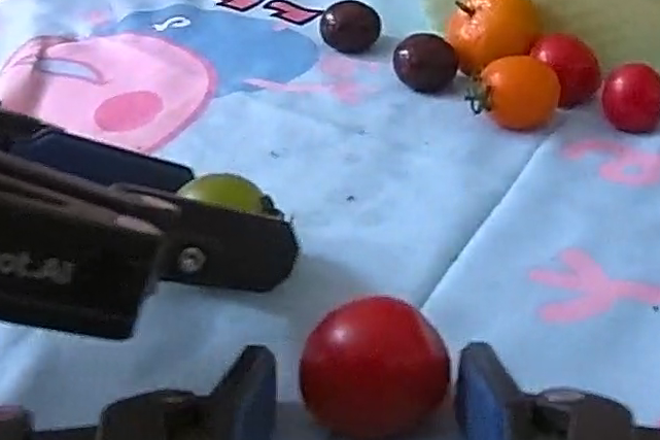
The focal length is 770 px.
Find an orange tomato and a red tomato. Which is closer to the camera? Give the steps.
Orange tomato: at (515, 90), depth ≈ 26.9 cm
Red tomato: at (372, 365), depth ≈ 12.7 cm
Depths: 12.7 < 26.9
Closer: red tomato
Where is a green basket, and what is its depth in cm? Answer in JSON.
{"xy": [647, 25], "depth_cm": 29.9}
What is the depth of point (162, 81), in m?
0.316
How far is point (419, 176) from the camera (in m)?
0.248
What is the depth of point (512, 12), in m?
0.304
